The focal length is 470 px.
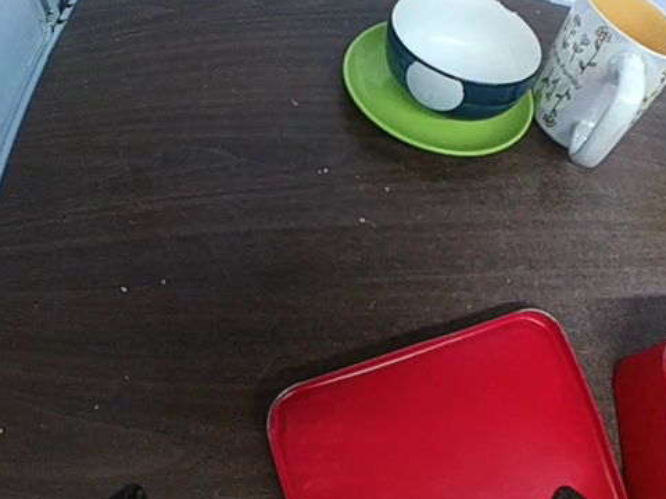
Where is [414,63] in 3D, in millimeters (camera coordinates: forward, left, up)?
(279, -51, 119)

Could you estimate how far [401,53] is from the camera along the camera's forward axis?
0.933 feet

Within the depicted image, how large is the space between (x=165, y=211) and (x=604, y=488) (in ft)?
1.088

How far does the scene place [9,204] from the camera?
29.1 centimetres

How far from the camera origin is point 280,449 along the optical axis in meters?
0.230

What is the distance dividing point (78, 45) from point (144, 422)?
34.7 centimetres

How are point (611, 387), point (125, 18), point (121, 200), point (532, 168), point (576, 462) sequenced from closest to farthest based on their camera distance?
point (576, 462), point (611, 387), point (121, 200), point (532, 168), point (125, 18)

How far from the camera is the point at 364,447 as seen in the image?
23.6 centimetres

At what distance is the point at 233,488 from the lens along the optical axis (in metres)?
0.223

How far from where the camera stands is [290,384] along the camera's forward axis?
0.250 m

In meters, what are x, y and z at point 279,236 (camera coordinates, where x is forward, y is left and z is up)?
(0.290, 0.033, 0.008)

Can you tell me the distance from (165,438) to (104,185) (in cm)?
17.9

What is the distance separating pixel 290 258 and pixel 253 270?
2.4 cm

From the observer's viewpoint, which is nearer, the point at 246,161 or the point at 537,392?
the point at 537,392

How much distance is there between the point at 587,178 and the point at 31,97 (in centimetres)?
47.2

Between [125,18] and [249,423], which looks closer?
[249,423]

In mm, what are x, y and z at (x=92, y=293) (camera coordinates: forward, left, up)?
(266, 151, -26)

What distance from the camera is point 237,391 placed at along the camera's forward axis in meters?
0.247

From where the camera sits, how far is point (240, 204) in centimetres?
29.9

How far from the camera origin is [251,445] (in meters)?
0.234

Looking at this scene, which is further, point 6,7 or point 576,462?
point 6,7

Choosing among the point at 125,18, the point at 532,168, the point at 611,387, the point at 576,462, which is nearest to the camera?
the point at 576,462
